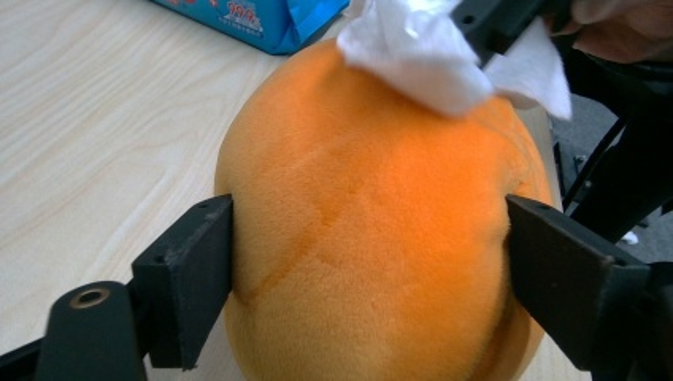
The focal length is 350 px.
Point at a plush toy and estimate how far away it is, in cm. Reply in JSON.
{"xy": [367, 180], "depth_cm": 7.6}
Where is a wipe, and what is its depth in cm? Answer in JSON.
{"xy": [400, 40], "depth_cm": 7.9}
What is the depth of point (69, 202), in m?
0.163
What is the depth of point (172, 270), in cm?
6.2
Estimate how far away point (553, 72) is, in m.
0.120
